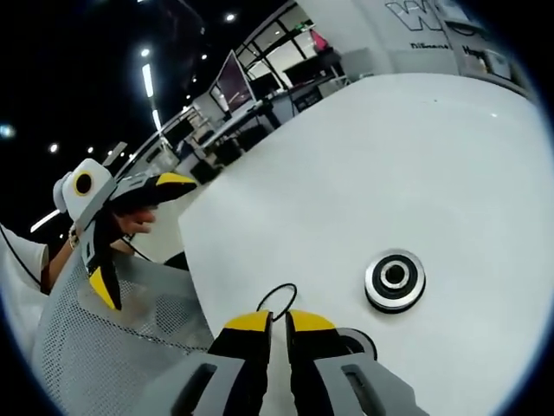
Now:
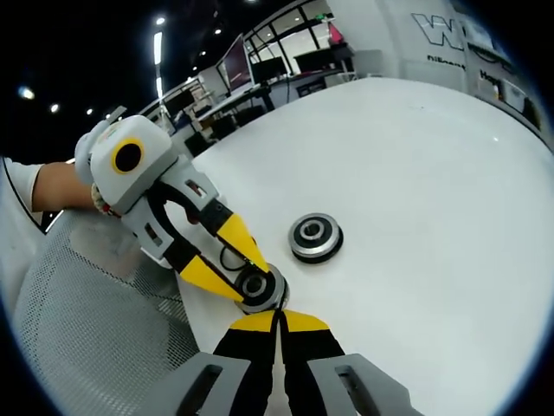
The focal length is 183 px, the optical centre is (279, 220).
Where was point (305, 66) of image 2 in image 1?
[297, 78]
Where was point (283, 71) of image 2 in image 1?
[276, 87]
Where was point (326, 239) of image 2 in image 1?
[413, 285]
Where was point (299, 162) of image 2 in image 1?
[337, 182]
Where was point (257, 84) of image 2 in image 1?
[259, 101]
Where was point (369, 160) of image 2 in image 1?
[415, 170]
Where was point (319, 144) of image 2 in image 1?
[352, 157]
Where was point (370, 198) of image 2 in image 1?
[433, 217]
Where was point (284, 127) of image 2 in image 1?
[301, 143]
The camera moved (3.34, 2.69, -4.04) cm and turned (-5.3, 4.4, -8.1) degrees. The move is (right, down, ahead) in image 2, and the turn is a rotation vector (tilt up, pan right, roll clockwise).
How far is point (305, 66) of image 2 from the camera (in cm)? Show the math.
In image 1: (297, 78)
Lens distortion: too large to triangulate
Depth ≈ 234.0 cm
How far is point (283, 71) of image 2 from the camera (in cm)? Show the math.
In image 1: (276, 87)
Lens distortion: too large to triangulate
Depth ≈ 203.8 cm
